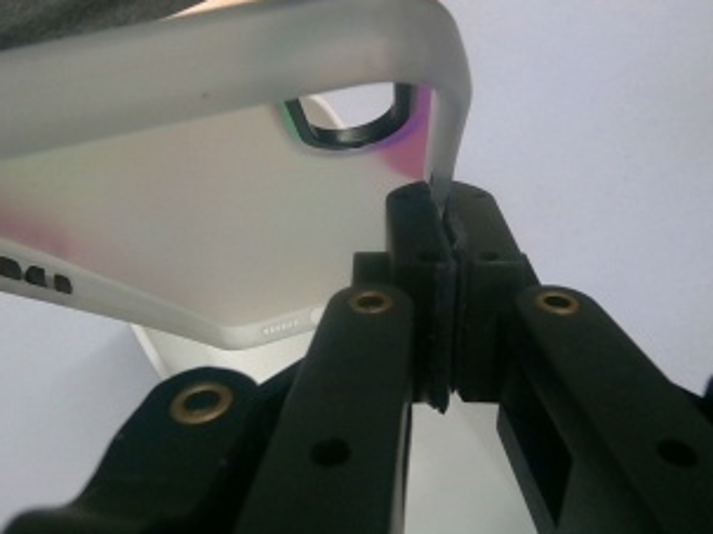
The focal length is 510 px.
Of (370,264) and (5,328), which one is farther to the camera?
(5,328)

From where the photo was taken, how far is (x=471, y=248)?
0.298 ft

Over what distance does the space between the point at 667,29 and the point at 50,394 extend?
1.404 ft

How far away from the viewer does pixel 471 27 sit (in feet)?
1.089

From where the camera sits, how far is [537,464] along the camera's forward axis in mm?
74

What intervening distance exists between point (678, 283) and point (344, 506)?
28.4 centimetres

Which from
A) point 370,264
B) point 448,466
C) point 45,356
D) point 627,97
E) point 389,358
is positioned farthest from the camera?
point 627,97

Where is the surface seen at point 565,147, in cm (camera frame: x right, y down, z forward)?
(12.7, -7.3, 29.9)

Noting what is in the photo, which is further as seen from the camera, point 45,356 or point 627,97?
point 627,97

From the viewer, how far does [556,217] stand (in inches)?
11.11

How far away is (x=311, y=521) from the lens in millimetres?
48

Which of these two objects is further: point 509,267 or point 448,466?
point 448,466

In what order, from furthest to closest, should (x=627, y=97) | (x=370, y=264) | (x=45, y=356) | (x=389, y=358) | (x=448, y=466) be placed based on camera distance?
(x=627, y=97)
(x=45, y=356)
(x=448, y=466)
(x=370, y=264)
(x=389, y=358)

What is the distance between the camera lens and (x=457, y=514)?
0.226 metres

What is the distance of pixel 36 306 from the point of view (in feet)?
0.868

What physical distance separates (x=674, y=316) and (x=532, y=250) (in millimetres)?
83

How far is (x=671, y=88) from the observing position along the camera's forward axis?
0.315m

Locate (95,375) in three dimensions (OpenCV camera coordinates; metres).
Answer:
(-0.123, 0.051, 0.252)

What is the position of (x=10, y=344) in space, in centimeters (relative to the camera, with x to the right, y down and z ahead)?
(-16.5, 3.7, 25.8)

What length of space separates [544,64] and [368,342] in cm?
31.0

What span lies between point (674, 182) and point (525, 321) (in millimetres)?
277

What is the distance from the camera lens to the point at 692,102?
31.1 centimetres

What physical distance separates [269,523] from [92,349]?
0.241 m
